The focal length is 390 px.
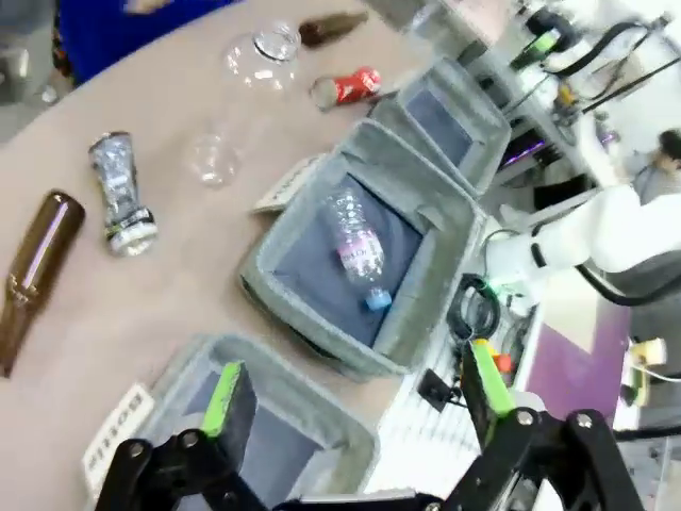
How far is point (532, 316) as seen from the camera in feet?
2.99

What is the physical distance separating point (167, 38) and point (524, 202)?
2389 millimetres

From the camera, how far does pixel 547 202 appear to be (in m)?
2.31

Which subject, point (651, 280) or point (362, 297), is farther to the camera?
point (651, 280)

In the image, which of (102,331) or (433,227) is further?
(433,227)

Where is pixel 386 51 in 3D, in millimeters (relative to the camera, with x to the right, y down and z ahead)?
(101, -457, 755)

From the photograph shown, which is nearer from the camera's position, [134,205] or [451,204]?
[134,205]

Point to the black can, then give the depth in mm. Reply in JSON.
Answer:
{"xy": [120, 191], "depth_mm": 358}

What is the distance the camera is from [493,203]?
2.21m

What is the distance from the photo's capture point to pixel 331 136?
1.939 feet

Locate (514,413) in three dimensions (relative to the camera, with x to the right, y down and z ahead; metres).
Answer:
(0.051, 0.045, 0.100)

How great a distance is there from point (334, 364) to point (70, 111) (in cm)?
47.3

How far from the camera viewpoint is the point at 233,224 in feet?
1.53

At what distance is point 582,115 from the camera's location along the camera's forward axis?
1.90m

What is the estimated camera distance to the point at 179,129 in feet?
1.51

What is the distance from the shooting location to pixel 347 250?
492mm

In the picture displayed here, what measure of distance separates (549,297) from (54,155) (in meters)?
1.11

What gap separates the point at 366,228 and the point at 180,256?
0.885ft
